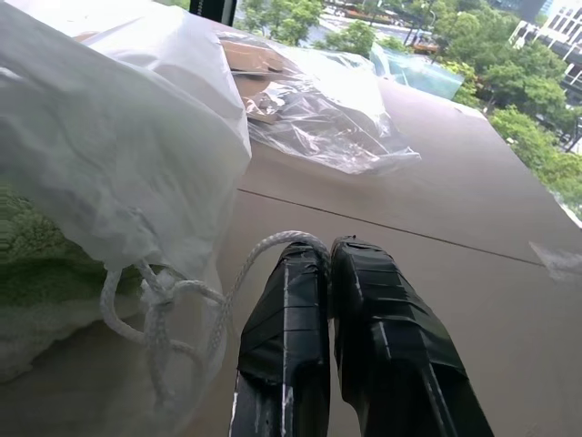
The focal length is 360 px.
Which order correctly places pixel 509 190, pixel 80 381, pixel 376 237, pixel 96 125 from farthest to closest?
pixel 509 190
pixel 376 237
pixel 80 381
pixel 96 125

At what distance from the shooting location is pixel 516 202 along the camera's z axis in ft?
1.32

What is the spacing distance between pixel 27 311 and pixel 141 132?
75 mm

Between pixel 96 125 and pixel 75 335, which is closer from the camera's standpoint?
pixel 96 125

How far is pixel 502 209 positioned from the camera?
14.70 inches

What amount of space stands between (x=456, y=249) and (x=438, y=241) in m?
0.02

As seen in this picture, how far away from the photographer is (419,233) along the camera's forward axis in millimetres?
292

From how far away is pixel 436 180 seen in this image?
14.56 inches

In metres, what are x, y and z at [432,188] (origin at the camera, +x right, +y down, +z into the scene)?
(0.144, -0.031, 0.355)

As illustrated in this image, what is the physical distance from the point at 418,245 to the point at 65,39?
0.834ft

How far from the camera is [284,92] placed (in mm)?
331

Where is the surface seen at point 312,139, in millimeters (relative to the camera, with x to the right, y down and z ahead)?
(23, -72, 321)

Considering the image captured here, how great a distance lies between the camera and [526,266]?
0.31 metres

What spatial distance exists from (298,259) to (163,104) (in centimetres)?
8.0

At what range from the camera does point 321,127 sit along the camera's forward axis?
0.33 m

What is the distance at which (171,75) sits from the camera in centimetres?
15.8

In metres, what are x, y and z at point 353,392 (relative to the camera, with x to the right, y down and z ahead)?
(0.012, 0.032, 0.067)

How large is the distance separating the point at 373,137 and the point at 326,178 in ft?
0.24

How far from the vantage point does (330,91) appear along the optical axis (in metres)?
0.35

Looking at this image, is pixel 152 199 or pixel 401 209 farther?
pixel 401 209

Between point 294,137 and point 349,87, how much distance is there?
0.352 ft

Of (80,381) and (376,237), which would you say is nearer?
(80,381)

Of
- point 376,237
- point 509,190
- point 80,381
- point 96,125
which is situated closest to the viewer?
point 96,125
